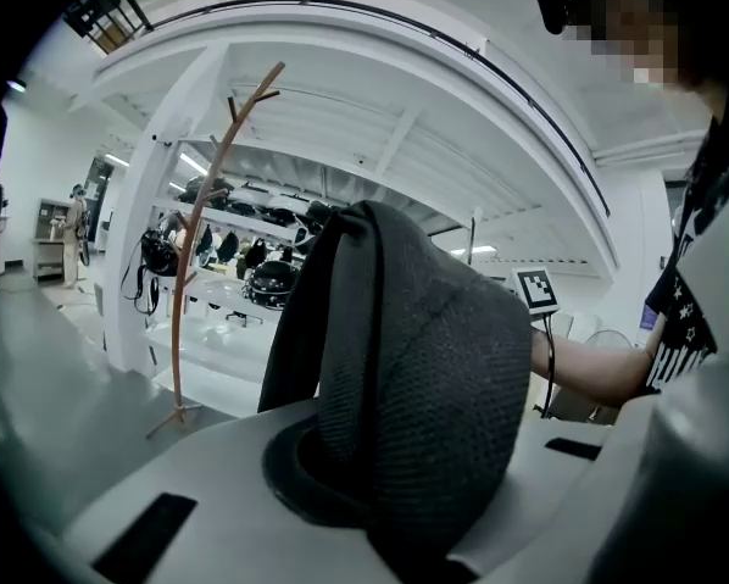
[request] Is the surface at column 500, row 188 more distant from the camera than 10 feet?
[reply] No.
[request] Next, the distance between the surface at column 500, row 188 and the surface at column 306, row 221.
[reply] 8.0 feet.
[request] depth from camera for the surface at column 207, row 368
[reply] 2.8 feet.
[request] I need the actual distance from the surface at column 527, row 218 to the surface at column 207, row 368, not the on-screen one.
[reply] 12.3 feet.
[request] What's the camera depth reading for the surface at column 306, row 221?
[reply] 3.1 feet.
